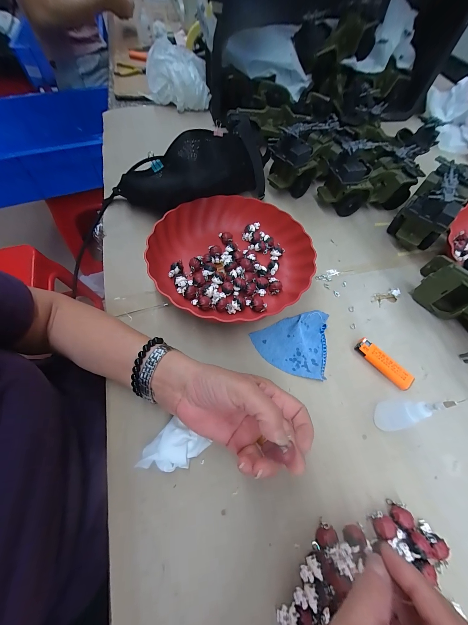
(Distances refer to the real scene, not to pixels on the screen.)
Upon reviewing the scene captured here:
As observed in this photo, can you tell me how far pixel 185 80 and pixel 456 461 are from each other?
2.791ft

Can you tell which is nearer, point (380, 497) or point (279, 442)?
point (279, 442)

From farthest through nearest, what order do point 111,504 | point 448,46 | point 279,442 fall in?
1. point 448,46
2. point 111,504
3. point 279,442

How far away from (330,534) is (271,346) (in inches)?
8.04

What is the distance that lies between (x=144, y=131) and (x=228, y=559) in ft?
2.966

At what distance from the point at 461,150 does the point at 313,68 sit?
0.453 metres

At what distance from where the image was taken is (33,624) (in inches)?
7.25

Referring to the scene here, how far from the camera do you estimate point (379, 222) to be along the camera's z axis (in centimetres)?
49.2

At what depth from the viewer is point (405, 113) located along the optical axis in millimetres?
687

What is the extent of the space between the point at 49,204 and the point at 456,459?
1234 millimetres

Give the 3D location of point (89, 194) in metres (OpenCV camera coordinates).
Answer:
(-0.507, -0.415, 0.839)

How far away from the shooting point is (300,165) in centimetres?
42.6

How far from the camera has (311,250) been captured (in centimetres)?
36.4

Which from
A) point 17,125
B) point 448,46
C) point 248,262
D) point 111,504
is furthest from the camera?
point 17,125

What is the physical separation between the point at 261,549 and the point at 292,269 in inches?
13.70

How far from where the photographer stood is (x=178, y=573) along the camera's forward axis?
22.6cm

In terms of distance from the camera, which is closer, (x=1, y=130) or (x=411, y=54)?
(x=411, y=54)

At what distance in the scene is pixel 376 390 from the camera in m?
0.316

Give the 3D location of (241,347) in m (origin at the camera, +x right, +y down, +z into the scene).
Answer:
(0.010, 0.049, 0.333)

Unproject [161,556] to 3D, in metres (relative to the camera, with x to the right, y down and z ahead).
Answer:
(-0.070, 0.236, 0.231)

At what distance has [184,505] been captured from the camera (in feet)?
0.820

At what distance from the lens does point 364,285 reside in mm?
398
